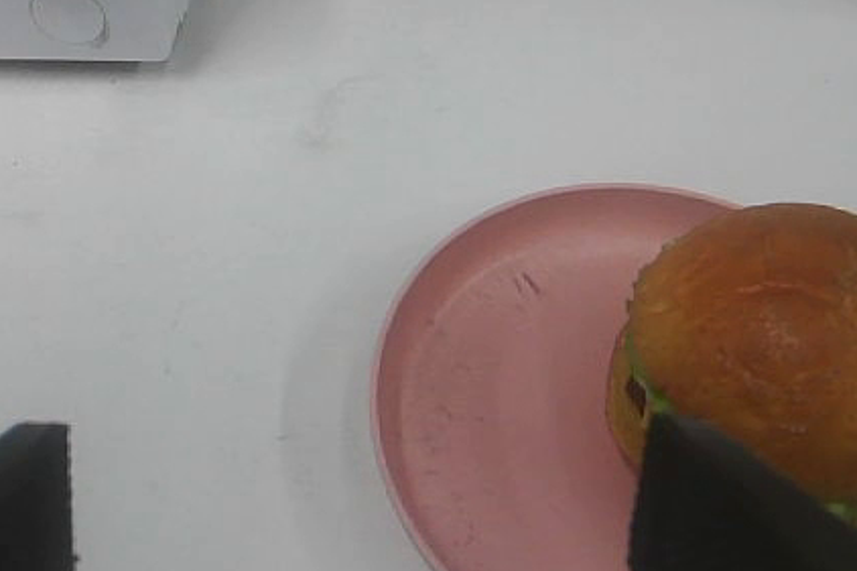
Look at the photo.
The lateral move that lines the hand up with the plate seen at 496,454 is 59 millimeters right.
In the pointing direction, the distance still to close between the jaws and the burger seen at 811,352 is 149 millimeters.
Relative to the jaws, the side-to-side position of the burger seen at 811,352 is 131 millimeters right.
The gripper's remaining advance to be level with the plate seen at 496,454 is 226 millimeters.
